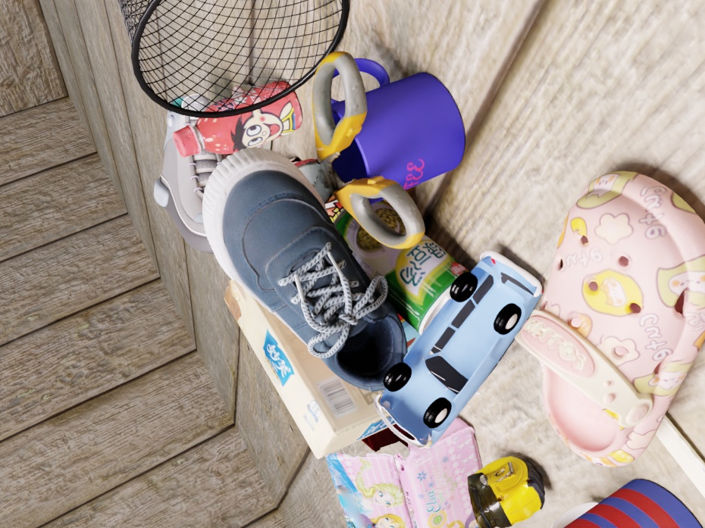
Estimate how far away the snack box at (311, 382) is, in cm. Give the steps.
Edges: (231, 281), (332, 452)
Actual size parallel to the image plane ≈ 20.8 cm
Size in pixels = √((332 - 231)² + (452 - 281)²) = 199 px
Focal length ≈ 700 px
Depth = focal length × actual size / size in pixels = 700 × 20.8 / 199 = 73.2 cm
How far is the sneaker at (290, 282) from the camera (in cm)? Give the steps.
Edges: (218, 163), (383, 380)
Actual size parallel to the image plane ≈ 20.2 cm
Size in pixels = √((383 - 218)² + (380 - 163)²) = 273 px
Depth = focal length × actual size / size in pixels = 700 × 20.2 / 273 = 51.8 cm
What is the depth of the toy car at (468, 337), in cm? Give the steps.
Edges: (521, 267), (397, 435)
Actual size parallel to the image plane ≈ 15.6 cm
Size in pixels = √((521 - 397)² + (435 - 267)²) = 209 px
Depth = focal length × actual size / size in pixels = 700 × 15.6 / 209 = 52.2 cm
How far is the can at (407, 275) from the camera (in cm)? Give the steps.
Edges: (332, 210), (444, 303)
Actual size parallel to the image plane ≈ 12.4 cm
Size in pixels = √((444 - 332)² + (303 - 210)²) = 146 px
Depth = focal length × actual size / size in pixels = 700 × 12.4 / 146 = 59.5 cm
